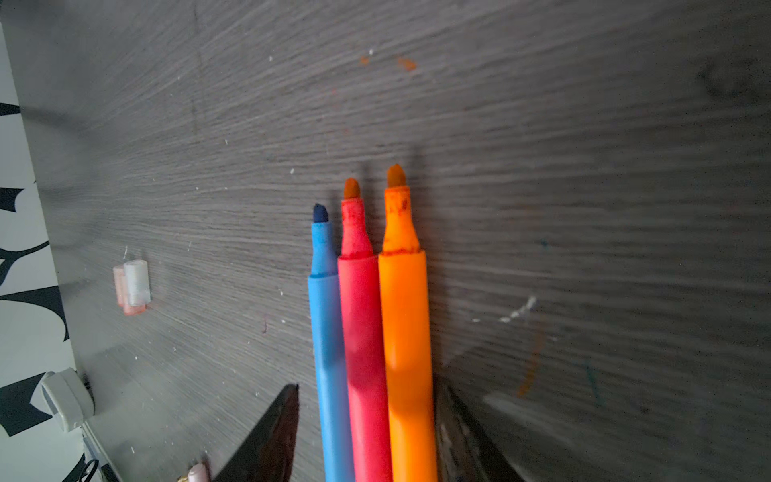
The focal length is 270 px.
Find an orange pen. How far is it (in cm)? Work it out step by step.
Location: (402, 256)
Opposite edges: (382, 324), (428, 322)
Apparent span = sqrt((428 - 382)^2 + (324 - 322)^2) = 46 px
Real span ≈ 1.5 cm
Distance = focal length * real span / apparent span = 270 * 1.5 / 46 = 8.8 cm
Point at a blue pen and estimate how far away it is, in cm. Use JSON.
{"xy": [322, 280], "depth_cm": 10.3}
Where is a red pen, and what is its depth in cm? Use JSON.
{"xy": [357, 262], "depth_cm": 9.3}
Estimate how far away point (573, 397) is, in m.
0.075
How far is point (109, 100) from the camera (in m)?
0.230
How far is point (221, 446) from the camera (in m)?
0.204
